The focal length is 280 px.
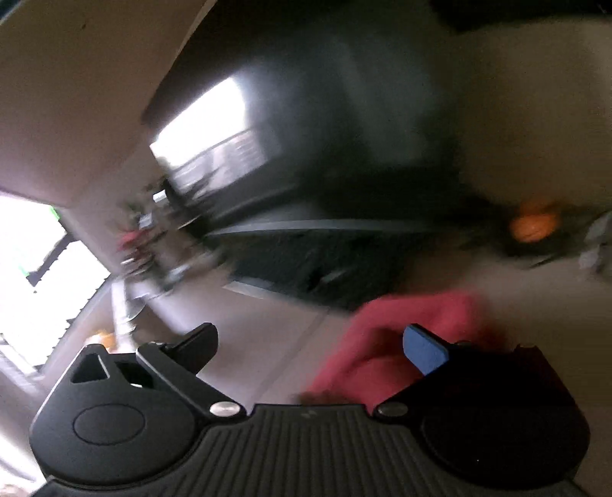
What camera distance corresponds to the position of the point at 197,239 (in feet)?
2.815

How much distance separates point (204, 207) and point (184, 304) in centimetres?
30.7

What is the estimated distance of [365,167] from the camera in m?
0.332

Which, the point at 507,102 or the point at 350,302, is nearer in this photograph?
the point at 507,102

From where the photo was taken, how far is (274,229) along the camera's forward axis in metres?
0.562

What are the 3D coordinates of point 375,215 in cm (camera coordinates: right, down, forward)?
(9.3, -5.3, 37.8)

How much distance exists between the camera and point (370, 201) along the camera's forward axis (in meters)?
0.364

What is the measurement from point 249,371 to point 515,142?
0.539 metres

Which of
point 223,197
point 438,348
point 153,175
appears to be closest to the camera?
point 438,348

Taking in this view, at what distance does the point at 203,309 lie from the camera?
712 millimetres

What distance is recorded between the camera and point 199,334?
0.107 metres

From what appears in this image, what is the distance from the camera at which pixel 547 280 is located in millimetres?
276

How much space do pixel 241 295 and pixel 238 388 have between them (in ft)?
0.805

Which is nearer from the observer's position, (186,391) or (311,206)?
(186,391)

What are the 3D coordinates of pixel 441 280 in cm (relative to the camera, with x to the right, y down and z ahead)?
(19.7, 3.6, 39.0)

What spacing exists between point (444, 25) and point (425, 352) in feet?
1.101

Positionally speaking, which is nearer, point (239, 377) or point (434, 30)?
point (434, 30)

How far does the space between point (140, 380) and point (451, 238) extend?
46.1 centimetres

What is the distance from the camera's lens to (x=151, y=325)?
1.990 ft

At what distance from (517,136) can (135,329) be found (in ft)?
2.523

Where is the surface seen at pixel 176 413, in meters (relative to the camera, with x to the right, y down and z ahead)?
(-0.028, 0.034, 0.051)

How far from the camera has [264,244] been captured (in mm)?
669

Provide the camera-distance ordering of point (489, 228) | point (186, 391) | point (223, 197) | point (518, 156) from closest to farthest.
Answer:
point (186, 391) < point (518, 156) < point (489, 228) < point (223, 197)
